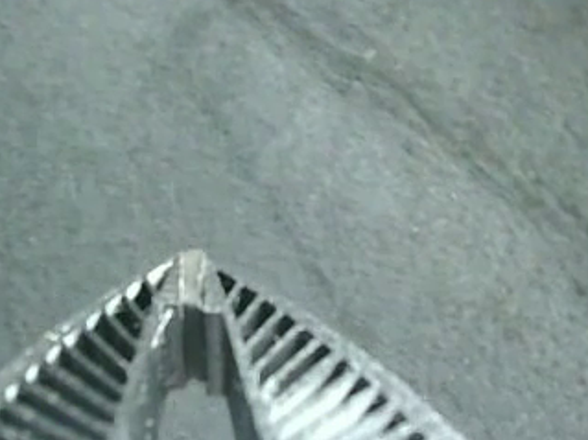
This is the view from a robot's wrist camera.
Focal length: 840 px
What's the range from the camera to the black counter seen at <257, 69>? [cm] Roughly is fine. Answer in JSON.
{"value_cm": 18}
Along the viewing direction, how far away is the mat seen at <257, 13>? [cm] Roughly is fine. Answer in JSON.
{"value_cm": 19}
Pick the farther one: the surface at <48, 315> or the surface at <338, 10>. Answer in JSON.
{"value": "surface at <338, 10>"}
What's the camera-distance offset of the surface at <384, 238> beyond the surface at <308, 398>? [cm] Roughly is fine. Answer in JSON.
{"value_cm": 8}
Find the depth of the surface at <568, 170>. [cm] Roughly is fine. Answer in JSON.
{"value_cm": 21}
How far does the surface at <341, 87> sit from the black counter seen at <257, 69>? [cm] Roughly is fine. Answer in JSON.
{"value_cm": 2}
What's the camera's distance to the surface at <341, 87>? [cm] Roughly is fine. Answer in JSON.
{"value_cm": 19}
